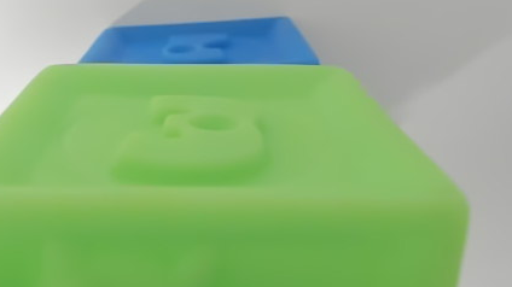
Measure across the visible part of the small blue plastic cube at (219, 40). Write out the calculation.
Physical size ≈ 5.6 cm
Opposite edges: (97, 39), (306, 41)
Apparent size = √((306 - 97)² + (41 - 39)²) = 209 px
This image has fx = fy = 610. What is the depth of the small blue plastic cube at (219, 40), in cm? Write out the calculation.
Distance = focal length × physical size / apparent size = 610 × 5.6 / 209 = 16.3 cm
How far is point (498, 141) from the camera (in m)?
0.184
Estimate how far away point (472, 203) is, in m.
0.190
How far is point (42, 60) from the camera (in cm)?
17.7
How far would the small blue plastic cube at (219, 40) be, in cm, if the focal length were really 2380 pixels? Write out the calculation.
Distance = focal length × physical size / apparent size = 2380 × 5.6 / 209 = 63.8 cm
